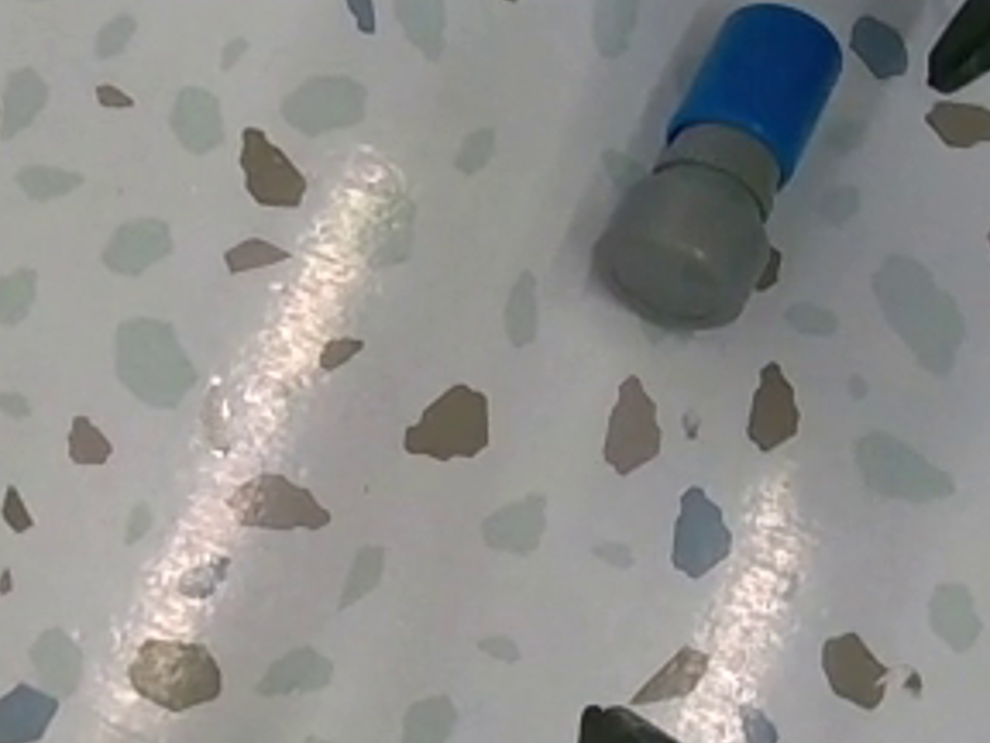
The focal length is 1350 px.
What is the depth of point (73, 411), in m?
0.28
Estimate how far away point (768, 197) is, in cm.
27.2
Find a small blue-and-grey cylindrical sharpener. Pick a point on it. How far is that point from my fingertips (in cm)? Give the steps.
Where the fingertips would meet: at (226, 731), depth ≈ 14.8 cm
Small blue-and-grey cylindrical sharpener: at (685, 239), depth ≈ 26.1 cm
Forward = object depth - fingertip depth = 26.1 - 14.8 = 11.3 cm
Right of the fingertips ≈ 8.3 cm
Down from the fingertips ≈ -7.7 cm
Straight-line distance = √(forward² + right² + down²) = √(11.3² + 8.3² + (-7.7)²) = 16.0 cm
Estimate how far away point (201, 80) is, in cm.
29.9
